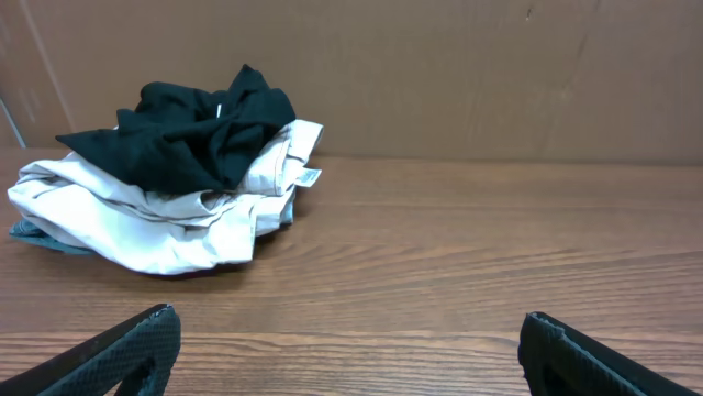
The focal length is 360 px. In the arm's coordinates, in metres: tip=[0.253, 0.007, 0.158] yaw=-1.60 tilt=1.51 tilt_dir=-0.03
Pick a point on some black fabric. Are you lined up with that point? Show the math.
Black fabric: at (177, 152)
Where the gripper would land, going straight down: below the image
Offset right in the image ≈ -0.148 m
Offset up in the image ≈ 0.218 m
Image right, in the arm's axes = (cos(yaw), sin(yaw)) = (cos(-1.60), sin(-1.60)) = (-0.029, -1.000)
Image up, in the arm's axes = (-sin(yaw), cos(yaw)) = (1.000, -0.029)
Move = offset right * image right + offset up * image up = -0.148 * (-0.029, -1.000) + 0.218 * (1.000, -0.029) = (0.222, 0.142) m
Target = tip + move = (0.253, 0.007) + (0.222, 0.142) = (0.475, 0.149) m
Length of the move = sqrt(0.222^2 + 0.142^2) = 0.264 m
Lined up (within 0.02 m)? 0.264 >= 0.02, so no
